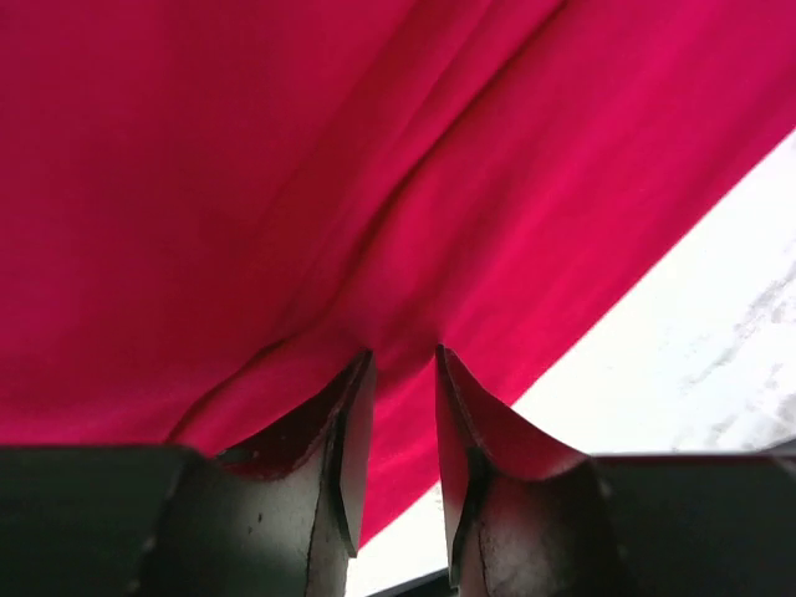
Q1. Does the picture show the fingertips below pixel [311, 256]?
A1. Yes.

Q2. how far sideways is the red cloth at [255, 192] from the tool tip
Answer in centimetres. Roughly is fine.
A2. My estimate is 3 centimetres to the left.

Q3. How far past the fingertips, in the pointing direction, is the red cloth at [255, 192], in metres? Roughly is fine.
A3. 0.01 metres in the pointing direction.

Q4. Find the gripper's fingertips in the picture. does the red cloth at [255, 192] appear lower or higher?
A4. In the picture, the red cloth at [255, 192] appears higher than the gripper's fingertips.

